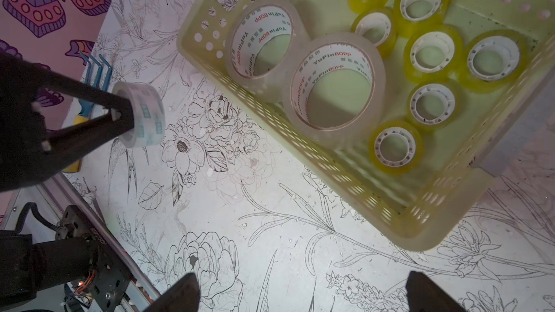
(1) What's the left/right, up/down, in/out move that gets the jaws onto the yellow roll located at column 374, row 0 in inches? Number only. Count right and down and forward as positive.
Solution: [+2.9, -5.1, +8.6]
